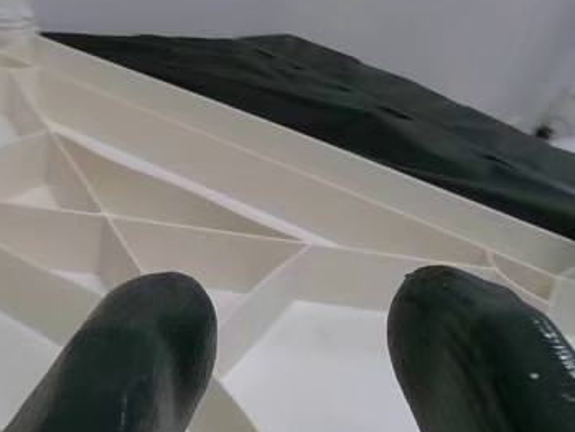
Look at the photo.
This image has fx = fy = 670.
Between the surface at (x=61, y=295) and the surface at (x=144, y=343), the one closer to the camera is the surface at (x=144, y=343).
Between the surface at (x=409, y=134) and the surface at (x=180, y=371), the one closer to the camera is the surface at (x=180, y=371).
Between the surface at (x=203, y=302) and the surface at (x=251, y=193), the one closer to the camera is the surface at (x=203, y=302).
